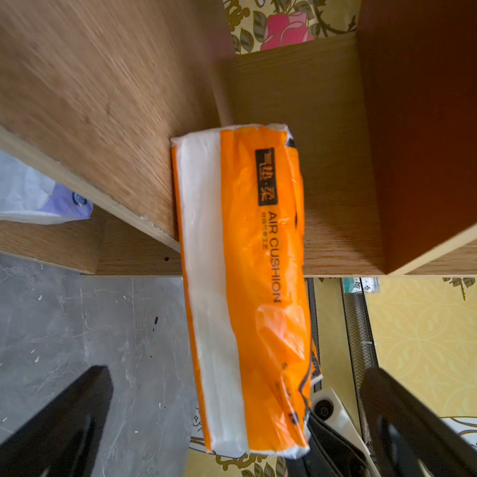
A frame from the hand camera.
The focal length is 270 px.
gripper axis vs the orange-and-white tissue pack at x=239, y=187: inside 2 cm?
No.

What's the remaining forward stroke to the orange-and-white tissue pack at x=239, y=187? (in centimetres) Just the number.
7

